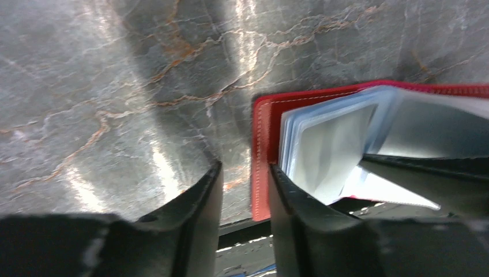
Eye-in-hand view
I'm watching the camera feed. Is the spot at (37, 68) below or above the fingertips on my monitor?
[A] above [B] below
A
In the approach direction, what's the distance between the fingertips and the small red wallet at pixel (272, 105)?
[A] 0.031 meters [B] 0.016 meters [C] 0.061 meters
B
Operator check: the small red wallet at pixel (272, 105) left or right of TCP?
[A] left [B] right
B
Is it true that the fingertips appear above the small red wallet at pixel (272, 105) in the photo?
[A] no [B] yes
A
